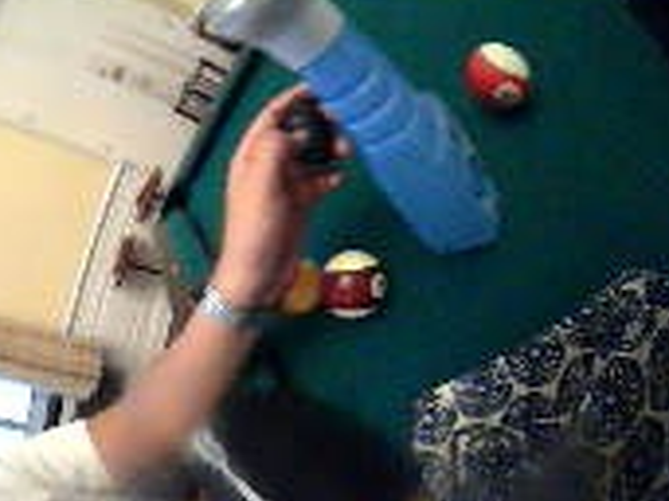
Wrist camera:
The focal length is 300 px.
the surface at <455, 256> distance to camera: 254 millimetres
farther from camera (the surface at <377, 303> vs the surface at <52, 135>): the surface at <52, 135>
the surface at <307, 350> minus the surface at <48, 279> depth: -1342 millimetres
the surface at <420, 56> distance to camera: 347 millimetres
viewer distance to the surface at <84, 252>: 1890 millimetres
